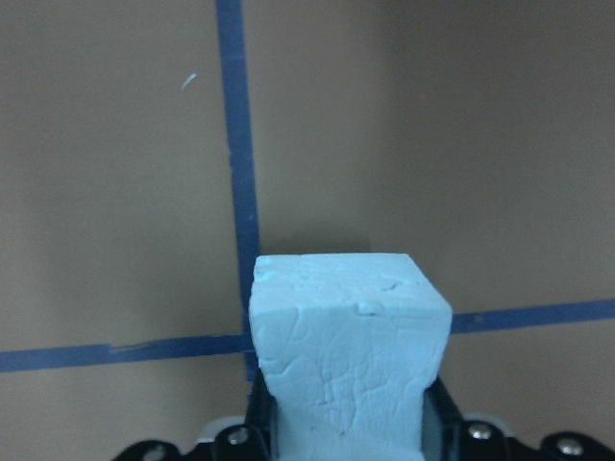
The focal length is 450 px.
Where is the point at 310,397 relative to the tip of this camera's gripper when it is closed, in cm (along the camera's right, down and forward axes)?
(-1.2, -0.7, -2.3)

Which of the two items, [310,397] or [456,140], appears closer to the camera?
[310,397]

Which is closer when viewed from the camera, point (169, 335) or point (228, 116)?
point (228, 116)

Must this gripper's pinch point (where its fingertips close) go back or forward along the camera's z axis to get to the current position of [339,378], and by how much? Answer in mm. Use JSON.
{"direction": "back", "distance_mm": 24}

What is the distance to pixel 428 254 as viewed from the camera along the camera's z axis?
0.194 m

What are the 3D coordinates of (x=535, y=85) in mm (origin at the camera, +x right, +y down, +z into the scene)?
(91, -59, 180)

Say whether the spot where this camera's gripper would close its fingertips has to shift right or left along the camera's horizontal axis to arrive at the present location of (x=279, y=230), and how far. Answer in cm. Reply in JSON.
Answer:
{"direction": "left", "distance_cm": 2.5}

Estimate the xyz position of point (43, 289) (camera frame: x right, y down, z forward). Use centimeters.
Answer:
(-11.3, 2.4, 18.9)

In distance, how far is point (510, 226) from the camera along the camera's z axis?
193 millimetres

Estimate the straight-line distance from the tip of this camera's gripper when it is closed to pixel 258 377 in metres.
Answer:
0.033

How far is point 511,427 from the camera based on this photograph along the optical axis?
0.711 feet

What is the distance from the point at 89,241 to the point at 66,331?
0.141ft

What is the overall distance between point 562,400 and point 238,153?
0.191m

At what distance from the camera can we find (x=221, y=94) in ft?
0.573

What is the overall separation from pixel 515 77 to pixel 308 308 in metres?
0.128

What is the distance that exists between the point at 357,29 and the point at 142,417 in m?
0.193

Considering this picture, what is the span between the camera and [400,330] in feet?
0.436

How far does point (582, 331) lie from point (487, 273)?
56mm

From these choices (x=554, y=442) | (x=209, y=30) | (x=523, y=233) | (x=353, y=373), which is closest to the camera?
(x=554, y=442)

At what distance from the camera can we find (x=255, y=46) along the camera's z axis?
0.561 feet

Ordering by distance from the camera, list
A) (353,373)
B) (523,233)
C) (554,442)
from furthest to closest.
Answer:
(523,233) → (353,373) → (554,442)

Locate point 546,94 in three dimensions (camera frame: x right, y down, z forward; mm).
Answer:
(96, -56, 181)

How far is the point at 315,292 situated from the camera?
13.9cm

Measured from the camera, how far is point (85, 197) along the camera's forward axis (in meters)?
0.181

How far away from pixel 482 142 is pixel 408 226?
4.6 centimetres

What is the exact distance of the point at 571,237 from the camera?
0.641 ft

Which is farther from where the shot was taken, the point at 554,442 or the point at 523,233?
the point at 523,233
